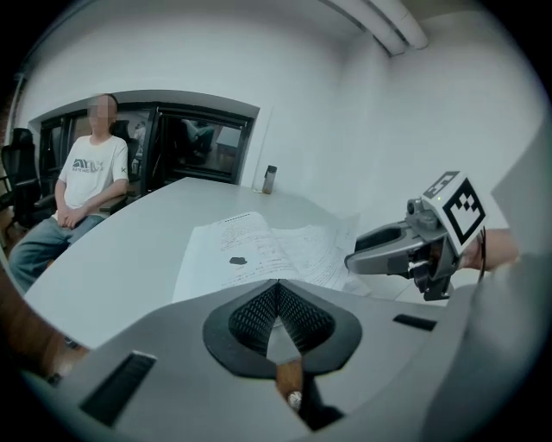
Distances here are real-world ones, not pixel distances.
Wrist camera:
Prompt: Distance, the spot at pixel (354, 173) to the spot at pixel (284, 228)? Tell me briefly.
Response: Best guess: 72.1 cm.

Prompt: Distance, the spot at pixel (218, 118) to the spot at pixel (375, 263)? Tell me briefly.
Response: Best guess: 136.9 cm.

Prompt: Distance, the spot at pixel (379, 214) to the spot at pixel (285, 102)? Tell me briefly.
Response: Best guess: 108.9 cm.

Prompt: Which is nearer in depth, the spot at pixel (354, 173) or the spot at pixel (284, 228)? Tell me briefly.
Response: Looks like the spot at pixel (284, 228).

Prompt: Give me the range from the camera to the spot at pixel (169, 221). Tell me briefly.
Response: Estimated at 27.1 cm.

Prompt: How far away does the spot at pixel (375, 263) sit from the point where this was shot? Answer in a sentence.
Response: The depth is 11.7 cm.

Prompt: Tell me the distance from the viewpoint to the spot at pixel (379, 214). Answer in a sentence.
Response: Its depth is about 75.8 cm.

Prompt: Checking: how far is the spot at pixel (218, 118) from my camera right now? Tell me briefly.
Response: 92.3 cm from the camera.

